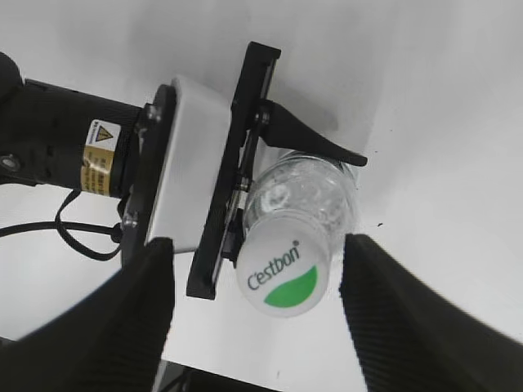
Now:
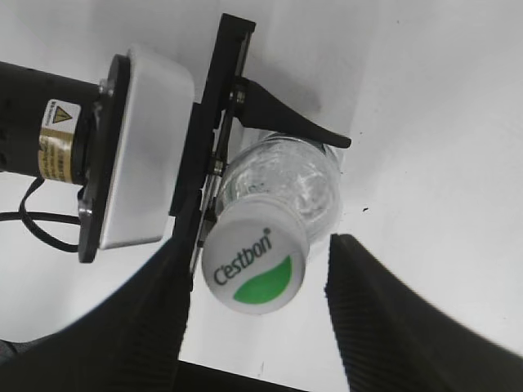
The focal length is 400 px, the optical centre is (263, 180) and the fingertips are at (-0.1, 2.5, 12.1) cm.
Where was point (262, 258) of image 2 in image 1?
[290, 266]
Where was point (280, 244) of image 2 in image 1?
[307, 255]
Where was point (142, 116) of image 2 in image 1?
[186, 139]
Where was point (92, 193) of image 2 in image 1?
[137, 207]
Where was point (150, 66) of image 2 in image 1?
[195, 96]
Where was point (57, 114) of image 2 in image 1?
[100, 133]
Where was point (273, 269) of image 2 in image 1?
[300, 276]
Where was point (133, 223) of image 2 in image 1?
[174, 234]
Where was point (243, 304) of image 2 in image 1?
[273, 307]
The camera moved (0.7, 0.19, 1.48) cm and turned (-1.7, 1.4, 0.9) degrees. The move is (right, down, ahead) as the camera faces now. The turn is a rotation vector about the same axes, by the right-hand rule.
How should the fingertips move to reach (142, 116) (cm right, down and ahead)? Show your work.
Same point in image 1: (186, 139)
Lens distortion: small
With the camera's turn undone = (186, 139) rotated by (1.7, -1.4, -0.9) degrees = (175, 128)
Disparity in x = 175 - 142 = 33 px
Pixels from centre = 175 - 263 = -88 px
Depth = (focal length · move right - pixels from centre · move ahead) / disparity = (400 · 0.7 - (-88) · 1.48) / 33 = (280 - (-130.24)) / 33 = 410.24 / 33 = 12.4 cm
Right of the camera = (x - centre x) · depth / focal length = (142 - 263) · 12.4 / 400 = -3.8 cm
Down from the camera = (y - centre y) · depth / focal length = (116 - 180) · 12.4 / 400 = -2.0 cm
Offset = (right, down, depth) - fingertips = (-3.8, -2.0, 12.4) - (-0.1, 2.5, 12.1) = (-3.7, -4.5, 0.3) cm
Between the fingers? no
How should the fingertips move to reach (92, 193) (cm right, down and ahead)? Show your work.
Same point in image 1: (137, 207)
Lens distortion: small
With the camera's turn undone = (137, 207) rotated by (1.7, -1.4, -0.9) degrees = (127, 197)
Disparity in x = 127 - 92 = 35 px
Pixels from centre = 127 - 263 = -136 px
Depth = (focal length · move right - pixels from centre · move ahead) / disparity = (400 · 0.7 - (-136) · 1.48) / 35 = (280 - (-201.28)) / 35 = 481.28 / 35 = 13.8 cm
Right of the camera = (x - centre x) · depth / focal length = (92 - 263) · 13.8 / 400 = -5.9 cm
Down from the camera = (y - centre y) · depth / focal length = (193 - 180) · 13.8 / 400 = 0.4 cm
Offset = (right, down, depth) - fingertips = (-5.9, 0.4, 13.8) - (-0.1, 2.5, 12.1) = (-5.8, -2.1, 1.7) cm
Between the fingers? no
